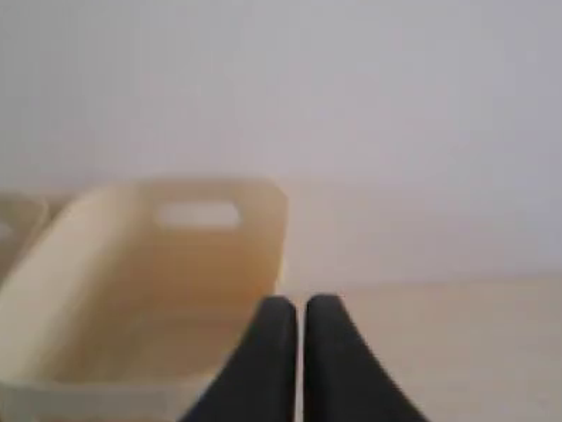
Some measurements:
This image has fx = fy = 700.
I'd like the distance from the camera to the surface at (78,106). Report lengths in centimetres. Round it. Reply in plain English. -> Measured from the camera, the surface at (78,106) is 56 cm away.
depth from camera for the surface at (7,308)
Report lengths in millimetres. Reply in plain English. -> Measured from the camera, the surface at (7,308) is 467 mm away.
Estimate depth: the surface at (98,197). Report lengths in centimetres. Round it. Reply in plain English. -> From the lens, the surface at (98,197) is about 58 cm away.
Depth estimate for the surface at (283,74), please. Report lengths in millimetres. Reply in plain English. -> The estimated depth of the surface at (283,74) from the camera is 551 mm.
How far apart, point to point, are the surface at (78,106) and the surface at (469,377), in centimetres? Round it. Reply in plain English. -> The 3D distance between the surface at (78,106) and the surface at (469,377) comes to 38 cm.
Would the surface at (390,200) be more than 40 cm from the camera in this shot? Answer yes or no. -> yes
